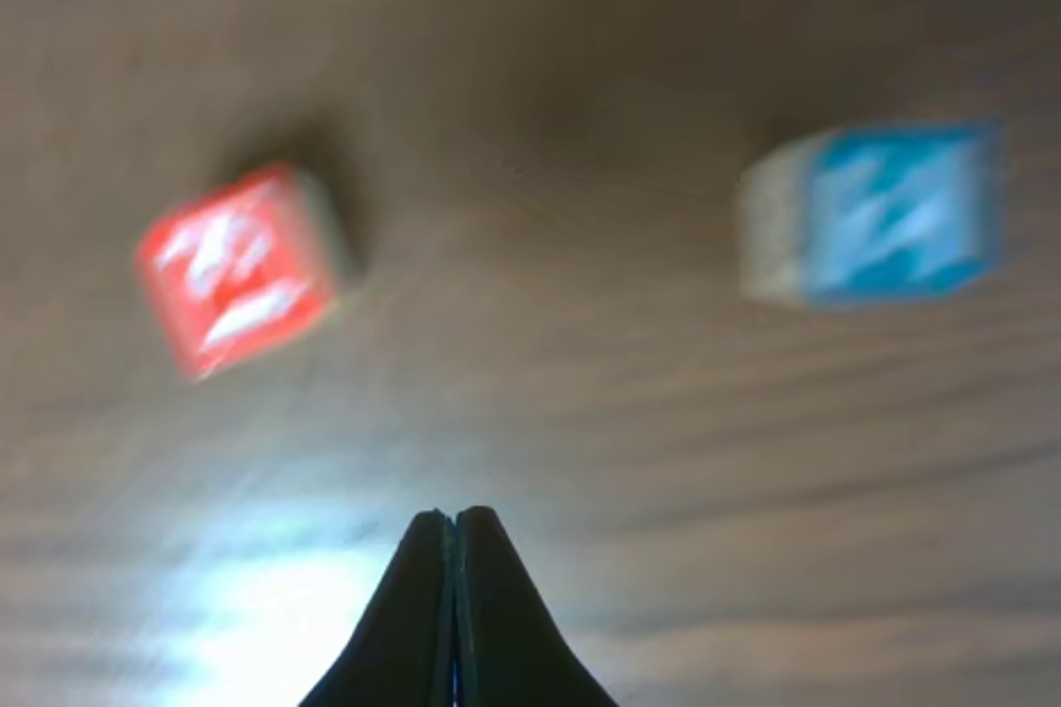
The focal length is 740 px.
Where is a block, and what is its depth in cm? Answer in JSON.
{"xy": [870, 197], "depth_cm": 13.2}
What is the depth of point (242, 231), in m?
0.141
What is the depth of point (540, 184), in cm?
16.9
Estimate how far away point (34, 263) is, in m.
0.176
